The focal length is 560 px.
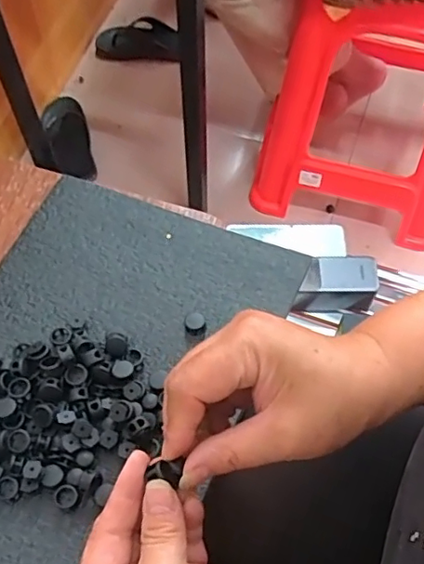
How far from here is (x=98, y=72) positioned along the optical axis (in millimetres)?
1477

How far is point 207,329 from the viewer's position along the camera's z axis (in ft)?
1.504

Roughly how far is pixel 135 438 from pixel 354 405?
19.0 cm

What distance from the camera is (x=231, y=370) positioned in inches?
10.01

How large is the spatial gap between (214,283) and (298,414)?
0.245 meters

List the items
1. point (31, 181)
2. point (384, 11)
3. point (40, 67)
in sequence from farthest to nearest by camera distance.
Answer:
point (40, 67)
point (384, 11)
point (31, 181)

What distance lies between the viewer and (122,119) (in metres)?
1.410

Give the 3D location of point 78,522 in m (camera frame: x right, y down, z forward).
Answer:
(-0.095, 0.172, 0.379)

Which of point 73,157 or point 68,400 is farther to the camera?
point 73,157

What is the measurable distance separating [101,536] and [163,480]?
0.040 metres

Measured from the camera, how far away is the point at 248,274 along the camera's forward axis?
49.1cm

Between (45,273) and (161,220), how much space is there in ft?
0.375

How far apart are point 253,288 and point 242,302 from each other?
0.054 ft

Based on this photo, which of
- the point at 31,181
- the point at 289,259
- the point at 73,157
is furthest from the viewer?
the point at 73,157

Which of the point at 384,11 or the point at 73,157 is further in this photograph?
the point at 73,157

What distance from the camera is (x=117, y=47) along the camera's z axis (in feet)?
5.252

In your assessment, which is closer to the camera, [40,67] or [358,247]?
[358,247]

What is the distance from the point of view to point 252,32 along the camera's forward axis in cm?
100.9

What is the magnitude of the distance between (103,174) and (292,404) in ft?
3.871

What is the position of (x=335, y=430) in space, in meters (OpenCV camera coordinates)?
(0.059, 0.072, 0.260)

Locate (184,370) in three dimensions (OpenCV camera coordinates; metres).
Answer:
(-0.013, 0.042, 0.259)

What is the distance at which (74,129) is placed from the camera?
1349mm

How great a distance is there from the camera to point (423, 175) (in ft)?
3.528
